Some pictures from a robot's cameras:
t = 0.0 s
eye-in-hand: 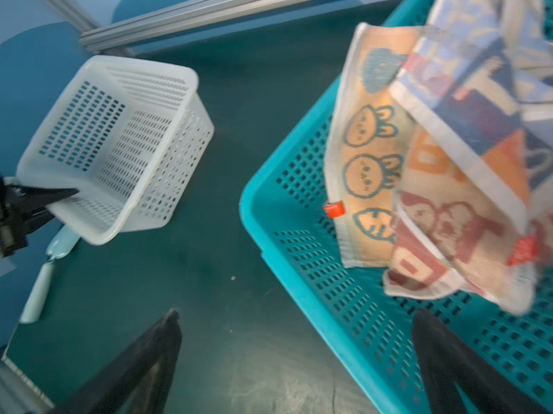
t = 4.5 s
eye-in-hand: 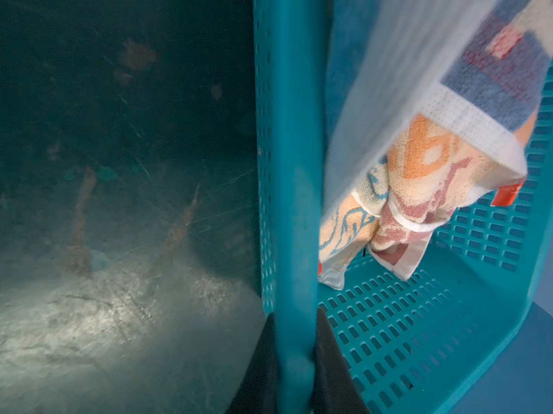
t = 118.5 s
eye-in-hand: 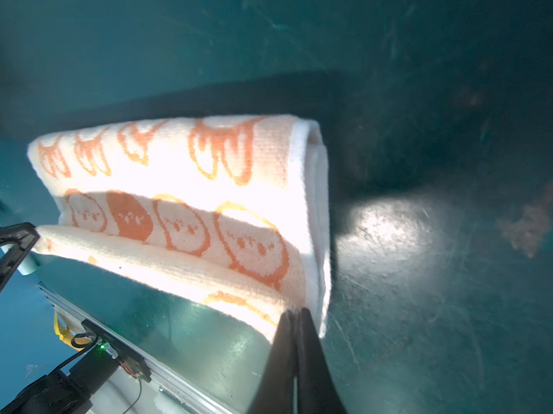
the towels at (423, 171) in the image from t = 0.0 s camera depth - 20.5 cm.
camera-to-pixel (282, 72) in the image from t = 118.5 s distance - 9.6 cm.
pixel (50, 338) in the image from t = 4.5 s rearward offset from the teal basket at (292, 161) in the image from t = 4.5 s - 7.3 cm.
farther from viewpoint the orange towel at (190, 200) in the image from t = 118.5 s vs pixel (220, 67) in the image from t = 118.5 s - The orange towel at (190, 200) in the image from t = 118.5 s.
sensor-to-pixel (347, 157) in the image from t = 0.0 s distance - 26.9 cm.
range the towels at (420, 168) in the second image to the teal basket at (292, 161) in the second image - 9.4 cm.
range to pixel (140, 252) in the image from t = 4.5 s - 14.6 cm.
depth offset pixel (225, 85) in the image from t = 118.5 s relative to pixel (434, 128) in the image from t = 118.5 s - 3.2 cm.
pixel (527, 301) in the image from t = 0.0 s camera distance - 16.5 cm.
